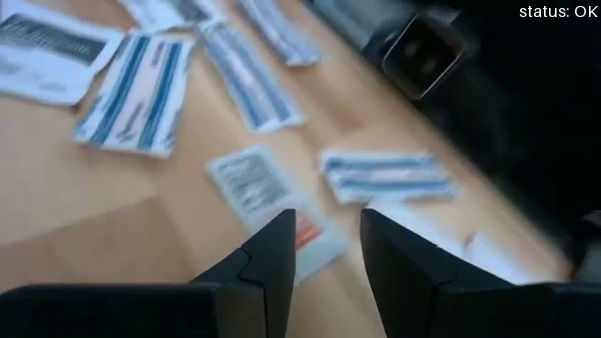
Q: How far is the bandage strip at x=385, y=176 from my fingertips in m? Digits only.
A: 0.070
